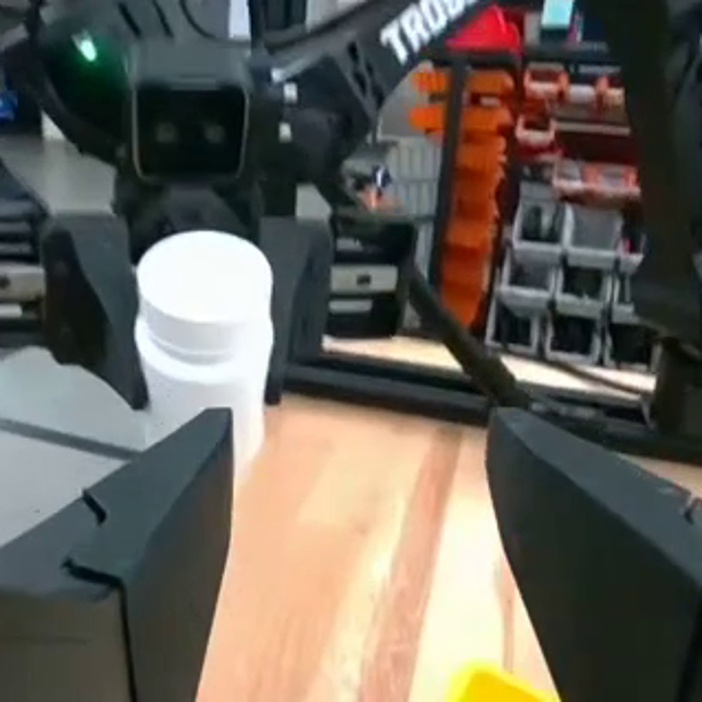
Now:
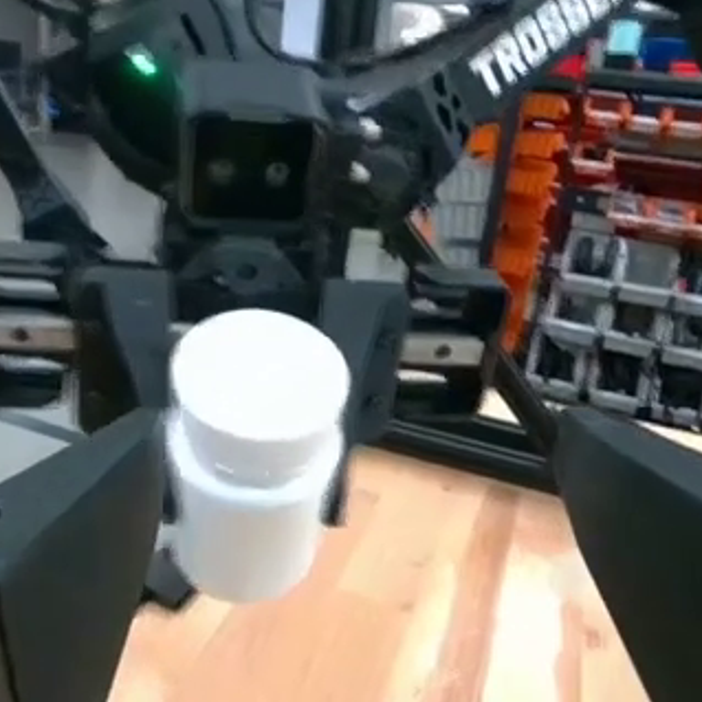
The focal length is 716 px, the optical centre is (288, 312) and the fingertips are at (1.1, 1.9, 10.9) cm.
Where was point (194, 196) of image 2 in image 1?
[143, 158]
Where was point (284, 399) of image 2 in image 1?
[223, 290]
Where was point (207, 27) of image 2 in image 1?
[143, 13]
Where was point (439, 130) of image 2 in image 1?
[355, 94]
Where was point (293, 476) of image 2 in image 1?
[235, 354]
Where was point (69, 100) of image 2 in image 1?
[25, 84]
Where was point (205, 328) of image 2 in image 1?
[161, 246]
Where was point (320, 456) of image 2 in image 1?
[256, 339]
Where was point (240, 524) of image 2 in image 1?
[194, 401]
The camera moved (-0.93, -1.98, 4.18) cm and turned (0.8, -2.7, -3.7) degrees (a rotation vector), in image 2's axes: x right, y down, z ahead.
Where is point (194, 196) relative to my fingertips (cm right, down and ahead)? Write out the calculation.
In image 1: (143, 158)
Lens distortion: small
Corrected for the turn = (143, 158) rotated by (-0.8, 2.7, 3.7) degrees = (188, 162)
Shift in y = 162 - 196 = -34 px
Pixels from centre = 162 - 312 = -150 px
Depth = (focal length * move down - pixels from centre * move ahead) / shift = (716 * (-1.98) - (-150) * 4.18) / (-34) = (-1417.68 - (-627)) / (-34) = -790.68 / (-34) = 23.3 cm
Right of the camera = (x - centre x) * depth / focal length = (194 - 288) * 23.3 / 716 = -3.1 cm
Down from the camera = (y - centre y) * depth / focal length = (196 - 312) * 23.3 / 716 = -3.8 cm
Offset = (right, down, depth) - fingertips = (-3.1, -3.8, 23.3) - (1.1, 1.9, 10.9) = (-4.2, -5.7, 12.4) cm
If I closed now, would that point be between the fingertips? no
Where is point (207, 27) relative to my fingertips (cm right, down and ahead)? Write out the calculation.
In image 1: (143, 13)
Lens distortion: small
Corrected for the turn = (143, 13) rotated by (-0.8, 2.7, 3.7) degrees = (197, 19)
Shift in x = 197 - 207 = -10 px
Pixels from centre = 197 - 288 = -91 px
Depth = (focal length * move right - pixels from centre * move ahead) / shift = (716 * (-0.93) - (-91) * 4.18) / (-10) = (-665.88 - (-380.38)) / (-10) = -285.5 / (-10) = 28.6 cm
Right of the camera = (x - centre x) * depth / focal length = (207 - 288) * 28.6 / 716 = -3.2 cm
Down from the camera = (y - centre y) * depth / focal length = (27 - 312) * 28.6 / 716 = -11.4 cm
Offset = (right, down, depth) - fingertips = (-3.2, -11.4, 28.6) - (1.1, 1.9, 10.9) = (-4.3, -13.3, 17.7) cm
If I closed now, would that point be between the fingertips? no
